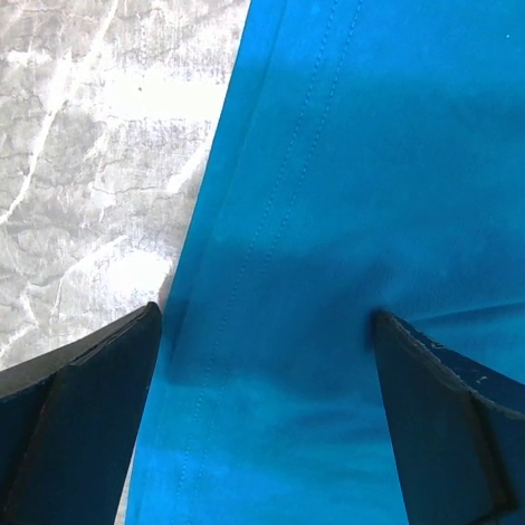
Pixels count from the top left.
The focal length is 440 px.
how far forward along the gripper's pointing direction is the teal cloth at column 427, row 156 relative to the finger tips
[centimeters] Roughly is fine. 3 cm.
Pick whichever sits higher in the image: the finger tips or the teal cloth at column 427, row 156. The teal cloth at column 427, row 156.
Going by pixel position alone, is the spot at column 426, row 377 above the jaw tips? No.
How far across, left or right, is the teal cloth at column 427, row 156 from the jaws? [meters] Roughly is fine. 0.05 m to the right.
